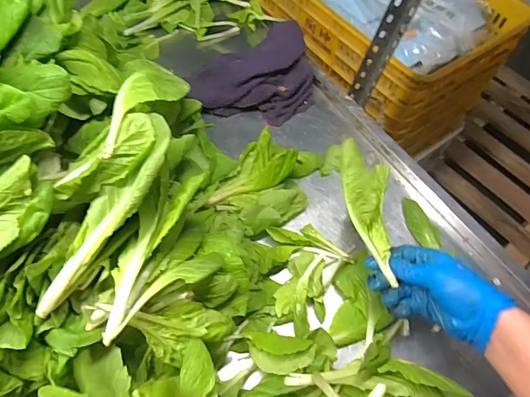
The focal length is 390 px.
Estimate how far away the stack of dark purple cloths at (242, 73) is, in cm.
63.4
